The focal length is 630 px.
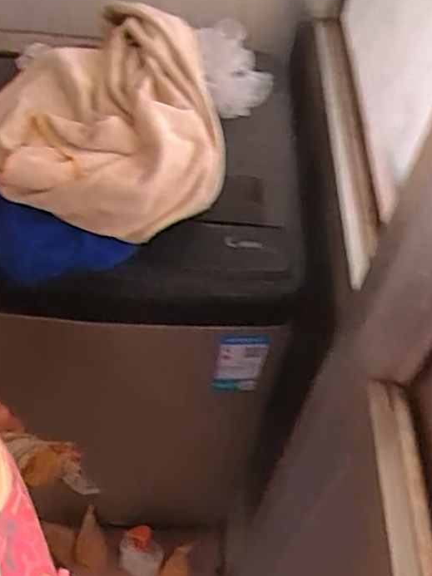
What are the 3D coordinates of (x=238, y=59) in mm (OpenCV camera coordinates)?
(32, -330, 939)

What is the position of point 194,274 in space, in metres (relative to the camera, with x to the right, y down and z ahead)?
(-0.027, -0.016, 0.783)

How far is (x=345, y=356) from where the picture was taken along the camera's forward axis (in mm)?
827

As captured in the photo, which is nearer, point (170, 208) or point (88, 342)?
point (170, 208)

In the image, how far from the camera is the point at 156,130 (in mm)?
707

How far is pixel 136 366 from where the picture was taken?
880mm

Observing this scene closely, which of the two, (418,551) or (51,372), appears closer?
(418,551)

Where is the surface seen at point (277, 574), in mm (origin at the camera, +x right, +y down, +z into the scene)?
(125, 581, 1255)

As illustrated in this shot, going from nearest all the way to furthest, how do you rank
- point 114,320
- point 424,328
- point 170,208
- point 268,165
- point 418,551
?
point 418,551 < point 424,328 < point 170,208 < point 114,320 < point 268,165

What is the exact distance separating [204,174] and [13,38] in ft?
1.723

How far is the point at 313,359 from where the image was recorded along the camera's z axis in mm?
853

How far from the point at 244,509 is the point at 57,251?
611 mm

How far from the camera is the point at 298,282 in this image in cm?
77.8

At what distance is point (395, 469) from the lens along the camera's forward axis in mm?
585

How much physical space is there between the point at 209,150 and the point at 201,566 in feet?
3.124

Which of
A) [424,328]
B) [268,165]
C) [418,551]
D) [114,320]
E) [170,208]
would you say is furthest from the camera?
[268,165]

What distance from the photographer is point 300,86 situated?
0.966 m

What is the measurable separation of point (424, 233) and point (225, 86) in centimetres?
50.7

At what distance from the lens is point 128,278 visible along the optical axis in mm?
773

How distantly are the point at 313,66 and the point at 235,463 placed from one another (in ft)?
2.085

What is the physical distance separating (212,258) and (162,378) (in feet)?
0.689

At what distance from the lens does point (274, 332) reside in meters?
0.836

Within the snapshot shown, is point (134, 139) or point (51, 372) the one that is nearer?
point (134, 139)
